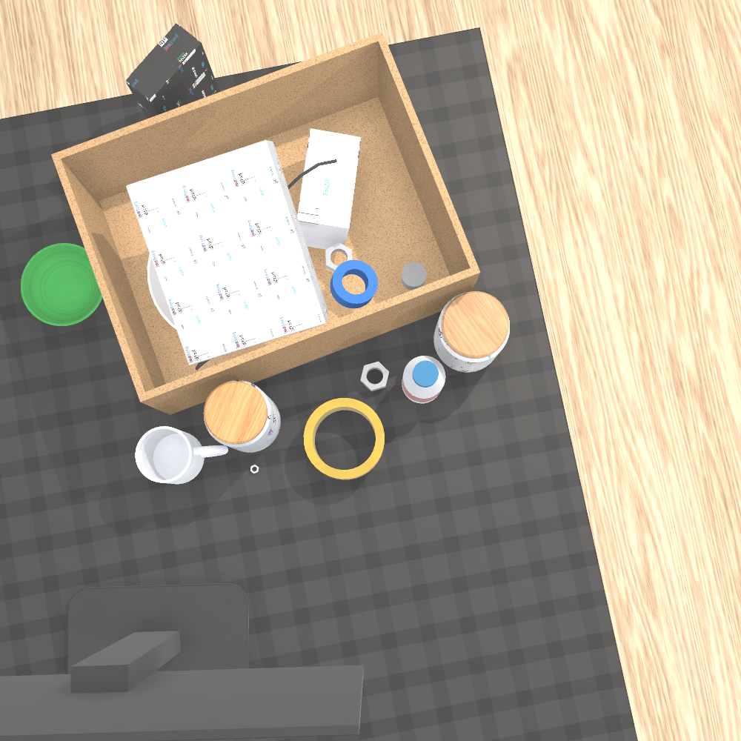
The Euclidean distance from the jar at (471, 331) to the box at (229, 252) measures 0.9 ft.
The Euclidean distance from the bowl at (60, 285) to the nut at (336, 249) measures 1.2 ft.
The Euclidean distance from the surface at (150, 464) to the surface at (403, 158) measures 1.6 ft.
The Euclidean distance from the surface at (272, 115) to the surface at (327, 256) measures 0.6 ft.
